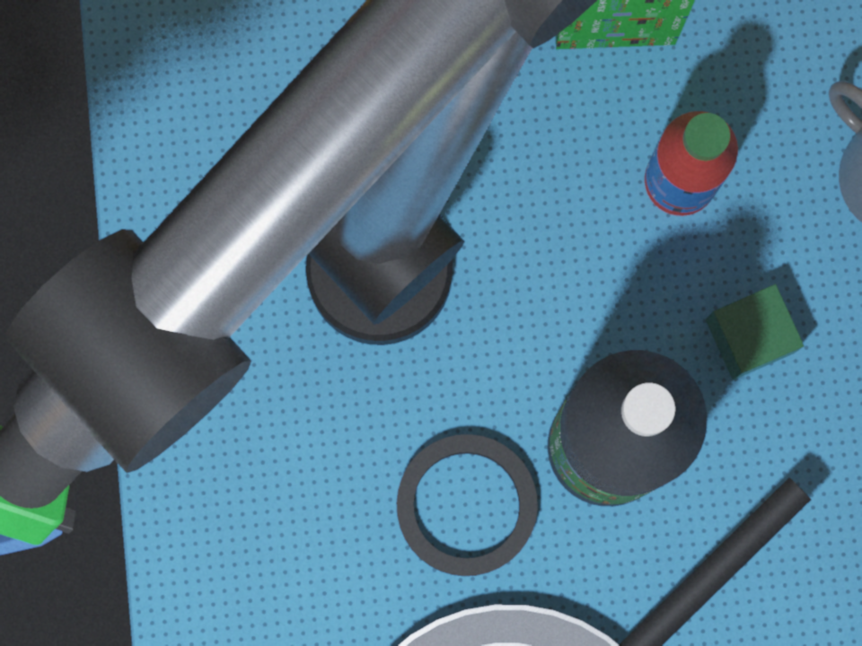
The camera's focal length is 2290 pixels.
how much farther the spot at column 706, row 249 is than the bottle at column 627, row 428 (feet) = 1
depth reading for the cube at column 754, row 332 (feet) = 5
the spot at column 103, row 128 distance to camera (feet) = 6
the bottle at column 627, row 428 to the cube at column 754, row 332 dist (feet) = 1
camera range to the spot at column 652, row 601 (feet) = 5
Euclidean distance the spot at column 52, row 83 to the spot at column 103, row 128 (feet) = 2
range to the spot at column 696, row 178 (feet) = 5
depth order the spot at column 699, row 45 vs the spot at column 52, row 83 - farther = spot at column 52, row 83
